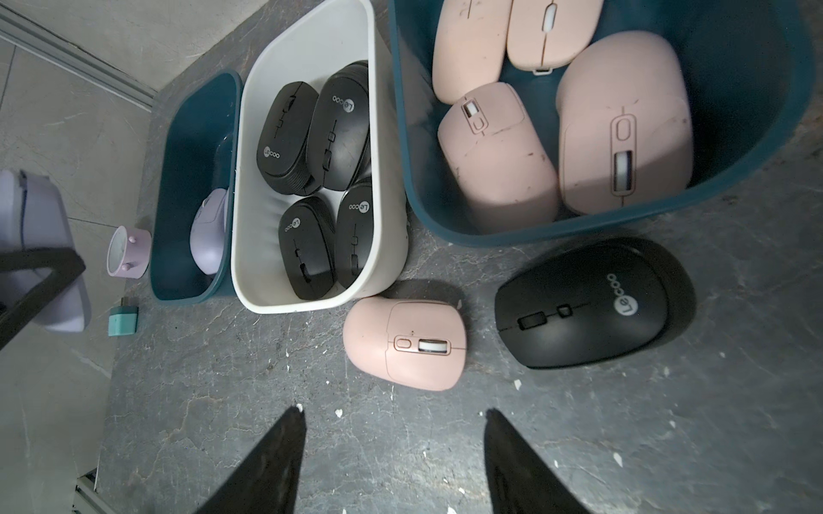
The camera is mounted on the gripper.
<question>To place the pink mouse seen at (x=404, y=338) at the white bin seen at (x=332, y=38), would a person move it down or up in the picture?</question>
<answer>Up.</answer>
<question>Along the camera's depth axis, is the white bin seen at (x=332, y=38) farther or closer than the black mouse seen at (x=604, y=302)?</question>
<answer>Farther.</answer>
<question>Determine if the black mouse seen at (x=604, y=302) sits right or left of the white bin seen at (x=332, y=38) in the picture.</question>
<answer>Right.</answer>
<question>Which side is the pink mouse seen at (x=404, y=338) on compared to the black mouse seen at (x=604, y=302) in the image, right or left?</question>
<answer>Left.</answer>
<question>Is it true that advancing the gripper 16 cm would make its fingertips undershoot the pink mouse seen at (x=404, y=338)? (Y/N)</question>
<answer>N.</answer>
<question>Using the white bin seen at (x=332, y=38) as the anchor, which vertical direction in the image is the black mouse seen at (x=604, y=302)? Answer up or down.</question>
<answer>Down.</answer>
